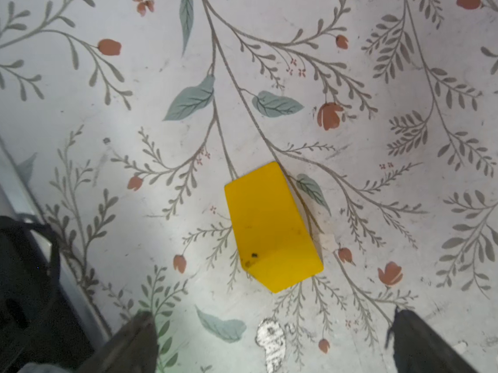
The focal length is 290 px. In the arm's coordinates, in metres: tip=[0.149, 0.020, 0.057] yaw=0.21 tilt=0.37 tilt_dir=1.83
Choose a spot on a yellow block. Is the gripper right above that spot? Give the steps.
Yellow block: pixel (270, 227)
Going straight down, the gripper lands at: (278, 279)
Error right in the image ≈ -0.003 m
Error up in the image ≈ 0.021 m
Image right, in the arm's axes = (cos(yaw), sin(yaw)) = (cos(0.21), sin(0.21)) = (0.978, 0.208)
Image up, in the arm's axes = (-sin(yaw), cos(yaw)) = (-0.208, 0.978)
Move = error right · image right + error up · image up = -0.003 · (0.978, 0.208) + 0.021 · (-0.208, 0.978) = (-0.007, 0.020) m
Goal = tip + move = (0.149, 0.020) + (-0.007, 0.020) = (0.142, 0.040) m
Length of the move = √((-0.007)² + 0.020²) = 0.021 m
Lined up (within 0.02 m)? 0.021 ≥ 0.02, so no
